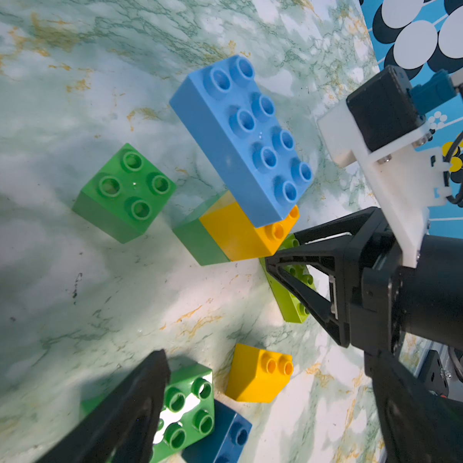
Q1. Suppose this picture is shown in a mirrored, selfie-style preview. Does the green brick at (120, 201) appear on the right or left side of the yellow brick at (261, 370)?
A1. right

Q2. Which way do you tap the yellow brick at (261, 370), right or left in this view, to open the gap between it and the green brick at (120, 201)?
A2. right

